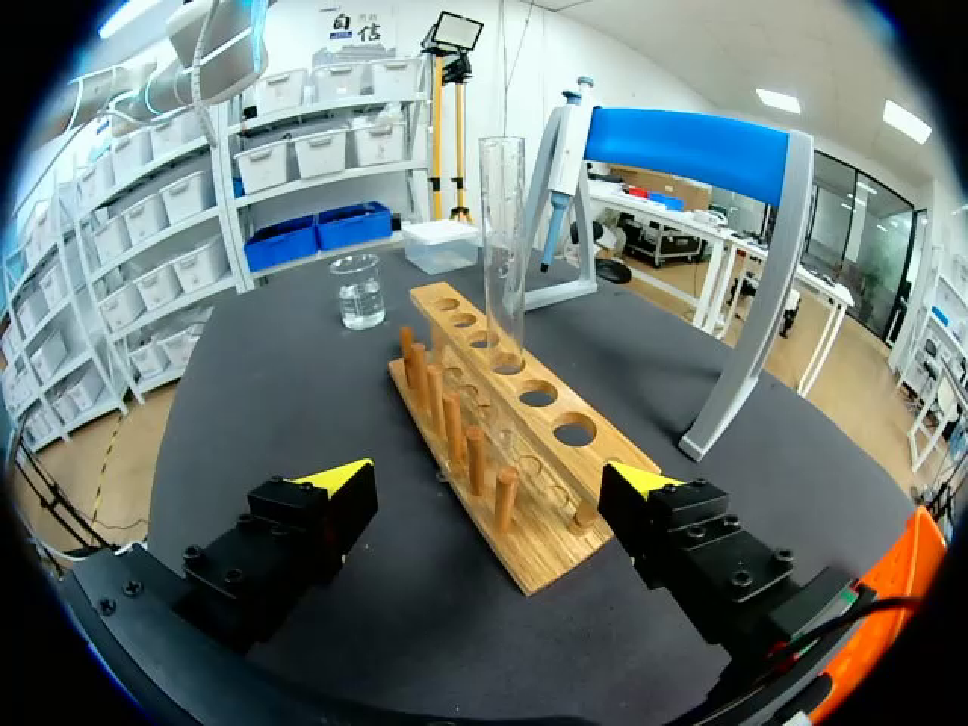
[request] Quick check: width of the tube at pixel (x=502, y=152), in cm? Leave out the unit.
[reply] 2.1
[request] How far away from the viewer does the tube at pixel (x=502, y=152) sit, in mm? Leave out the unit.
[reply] 114
